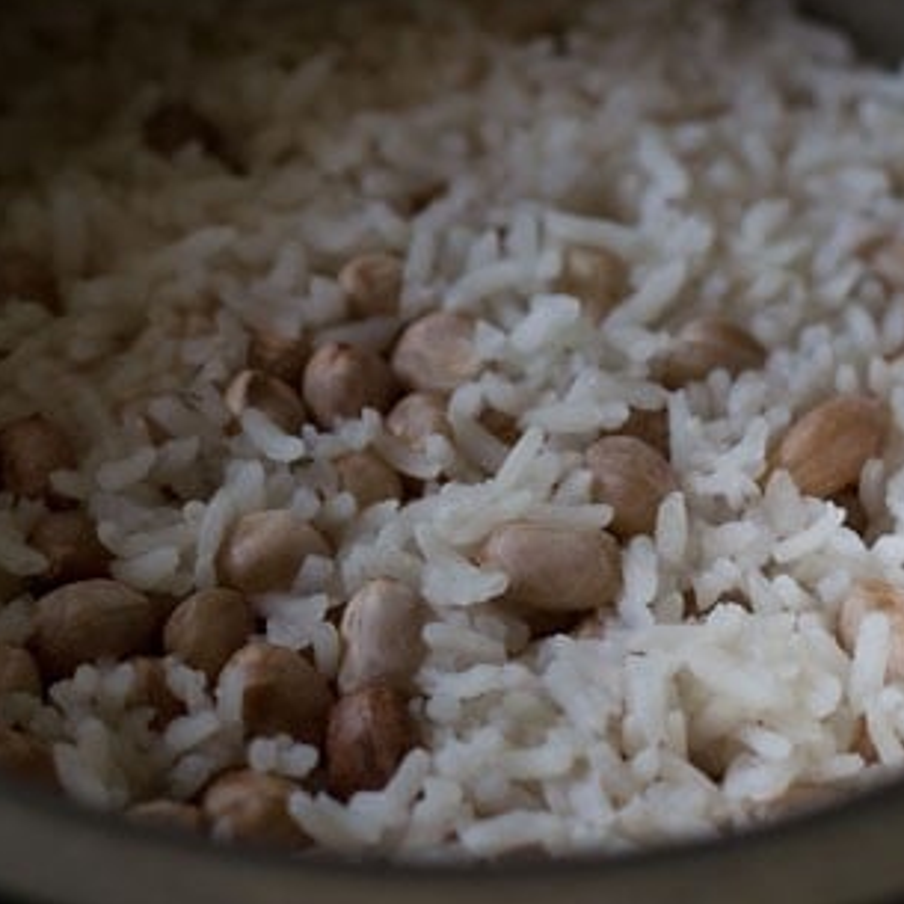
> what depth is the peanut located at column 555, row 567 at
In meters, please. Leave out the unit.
0.378
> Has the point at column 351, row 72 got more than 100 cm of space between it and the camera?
No.
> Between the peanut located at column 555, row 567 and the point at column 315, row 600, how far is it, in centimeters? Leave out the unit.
2.4
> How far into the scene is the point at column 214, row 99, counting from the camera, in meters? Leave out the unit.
0.438
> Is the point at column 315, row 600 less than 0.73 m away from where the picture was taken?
Yes.
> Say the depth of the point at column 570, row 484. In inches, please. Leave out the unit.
15.3
